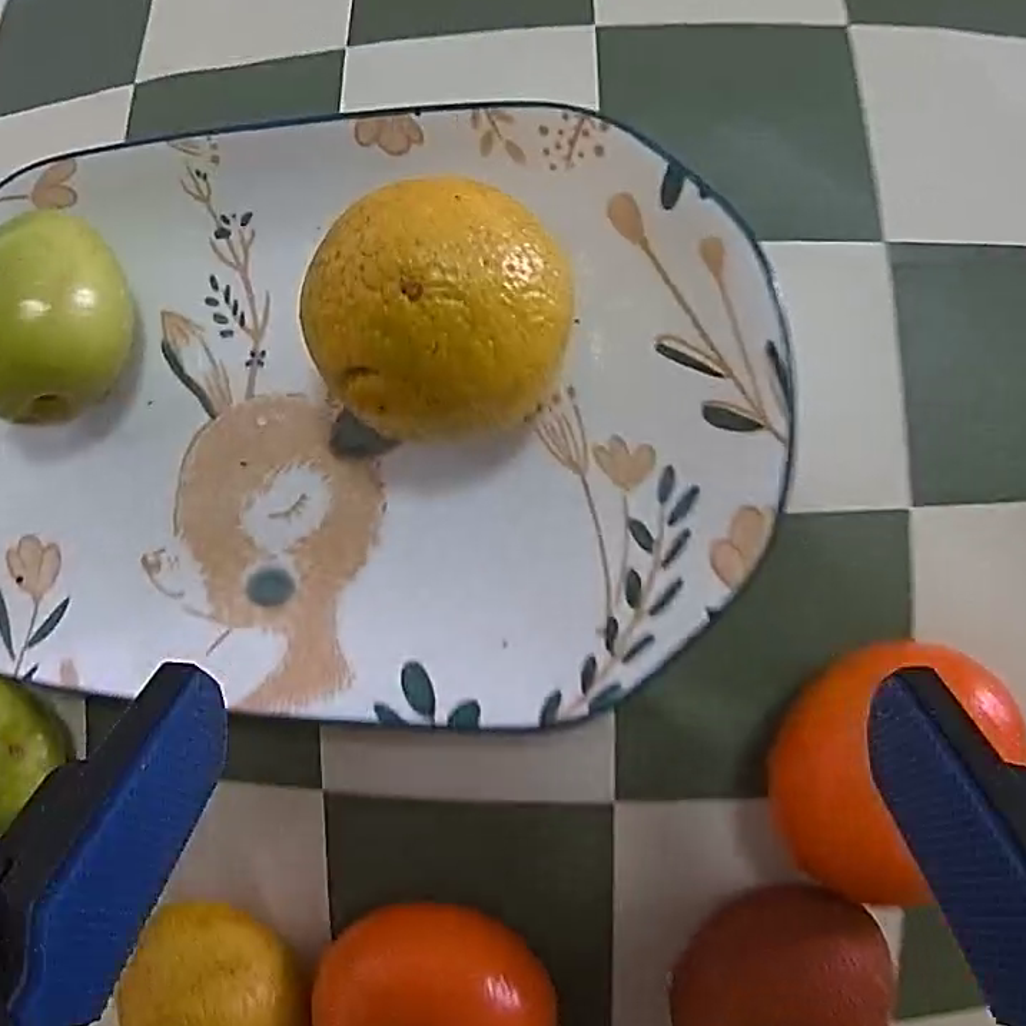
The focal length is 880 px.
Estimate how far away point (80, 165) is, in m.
0.238
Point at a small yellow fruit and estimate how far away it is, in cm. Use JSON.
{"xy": [211, 996], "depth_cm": 17.7}
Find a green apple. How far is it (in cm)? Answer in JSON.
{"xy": [43, 316], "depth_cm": 20.2}
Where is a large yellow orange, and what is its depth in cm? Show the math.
Position in the image: (437, 309)
Opposite edges: (299, 320), (574, 295)
Size in pixels = √((574 − 299)² + (320 − 295)²) = 276 px
True size ≈ 6.1 cm
Distance = focal length × true size ÷ size in pixels = 880 × 6.1 ÷ 276 = 19.4 cm
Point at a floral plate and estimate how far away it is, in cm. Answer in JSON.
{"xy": [494, 607], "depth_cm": 22.0}
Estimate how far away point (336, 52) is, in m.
0.264
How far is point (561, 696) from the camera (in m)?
0.201
